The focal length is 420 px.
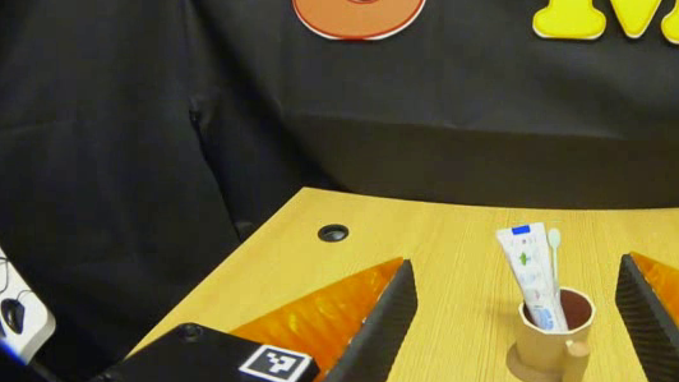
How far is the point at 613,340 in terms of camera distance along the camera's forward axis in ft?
1.20

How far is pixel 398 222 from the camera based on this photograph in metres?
0.68

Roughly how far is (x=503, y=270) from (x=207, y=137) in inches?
25.82

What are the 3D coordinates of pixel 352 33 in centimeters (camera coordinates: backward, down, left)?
(-62.7, -28.3, -0.9)

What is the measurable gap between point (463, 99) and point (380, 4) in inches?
8.61

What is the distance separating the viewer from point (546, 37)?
1.615 feet

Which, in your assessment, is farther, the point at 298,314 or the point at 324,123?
the point at 324,123

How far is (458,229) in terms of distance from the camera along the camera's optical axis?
632mm

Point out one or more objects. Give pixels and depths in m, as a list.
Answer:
- white toothpaste tube (530, 275): 0.344 m
- tan cup (552, 340): 0.325 m

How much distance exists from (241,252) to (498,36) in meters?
0.56

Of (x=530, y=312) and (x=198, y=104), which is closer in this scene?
(x=530, y=312)

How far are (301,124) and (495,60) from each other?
0.37 meters

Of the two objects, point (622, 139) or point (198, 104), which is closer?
point (622, 139)

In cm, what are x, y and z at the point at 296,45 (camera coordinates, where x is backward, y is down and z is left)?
(-68.0, -27.5, 8.9)

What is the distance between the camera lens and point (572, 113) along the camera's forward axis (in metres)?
0.53

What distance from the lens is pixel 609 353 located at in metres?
0.35

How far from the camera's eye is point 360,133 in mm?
697

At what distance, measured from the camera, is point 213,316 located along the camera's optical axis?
535 millimetres
